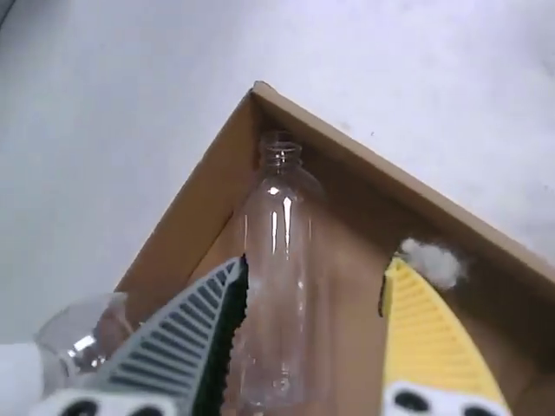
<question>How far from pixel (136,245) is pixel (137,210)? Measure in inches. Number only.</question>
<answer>0.9</answer>
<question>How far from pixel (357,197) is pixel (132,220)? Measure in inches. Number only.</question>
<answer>5.4</answer>
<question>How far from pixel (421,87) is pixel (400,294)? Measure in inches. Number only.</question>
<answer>4.9</answer>
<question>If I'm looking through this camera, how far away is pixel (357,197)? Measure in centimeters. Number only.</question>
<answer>19.7</answer>
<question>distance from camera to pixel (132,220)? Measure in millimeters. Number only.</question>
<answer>240</answer>
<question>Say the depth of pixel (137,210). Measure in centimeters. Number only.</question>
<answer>24.0</answer>
